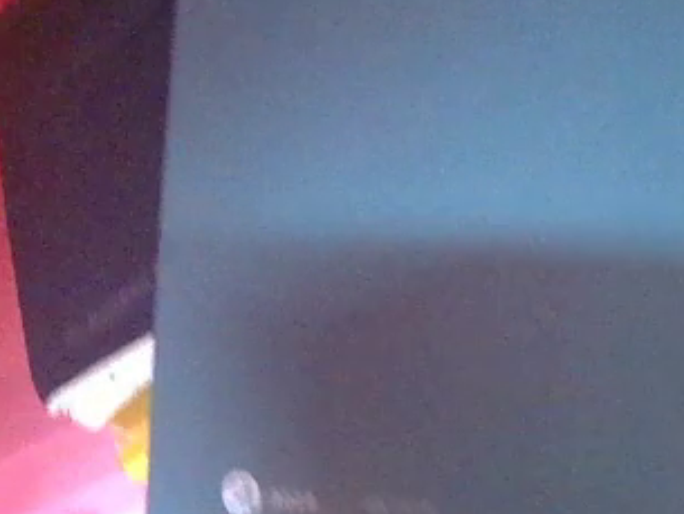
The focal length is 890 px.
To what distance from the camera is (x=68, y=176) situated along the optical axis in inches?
7.86

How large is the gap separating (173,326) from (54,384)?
42mm

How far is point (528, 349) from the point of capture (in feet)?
0.40

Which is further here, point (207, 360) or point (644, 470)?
point (207, 360)

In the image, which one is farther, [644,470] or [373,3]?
[373,3]

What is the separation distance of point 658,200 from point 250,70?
7.3 centimetres

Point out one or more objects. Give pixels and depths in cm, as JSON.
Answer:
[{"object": "dark book", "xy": [72, 227], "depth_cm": 19.3}, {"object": "teal notebook", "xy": [431, 362], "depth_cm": 12.8}]

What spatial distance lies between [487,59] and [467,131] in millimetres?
11

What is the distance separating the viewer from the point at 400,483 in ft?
0.42

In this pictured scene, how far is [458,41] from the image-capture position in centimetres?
13.7

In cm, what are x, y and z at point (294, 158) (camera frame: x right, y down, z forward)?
(-0.7, -1.6, 14.7)

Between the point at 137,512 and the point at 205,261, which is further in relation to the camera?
the point at 137,512

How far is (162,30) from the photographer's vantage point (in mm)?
198

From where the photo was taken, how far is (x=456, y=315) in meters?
0.13

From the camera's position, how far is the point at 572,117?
12.6cm

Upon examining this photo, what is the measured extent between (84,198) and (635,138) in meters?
0.12

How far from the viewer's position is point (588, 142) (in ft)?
0.41

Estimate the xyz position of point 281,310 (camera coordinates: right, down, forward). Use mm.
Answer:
(-9, 9, 142)
